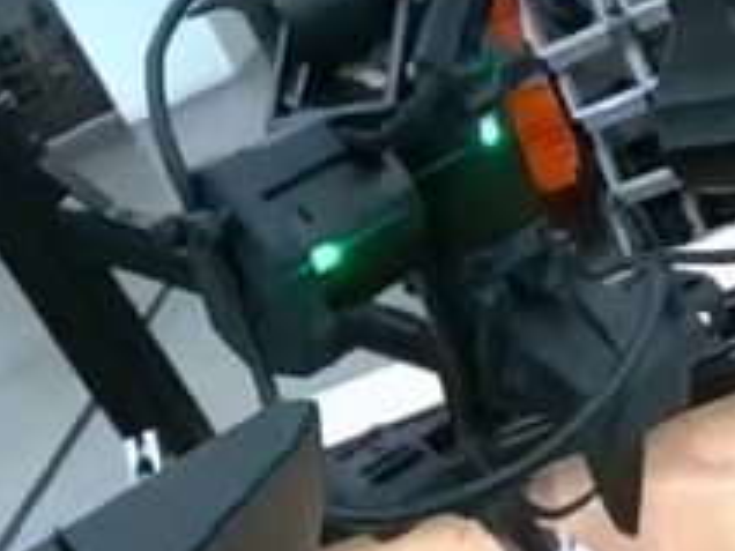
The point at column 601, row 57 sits 211.0 centimetres from the camera.
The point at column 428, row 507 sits 40.2 centimetres from the camera.
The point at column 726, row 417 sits 55.9 centimetres from the camera.
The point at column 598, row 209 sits 238.6 centimetres from the camera.
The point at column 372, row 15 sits 36.9 centimetres from the camera.
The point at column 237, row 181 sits 35.4 centimetres from the camera.
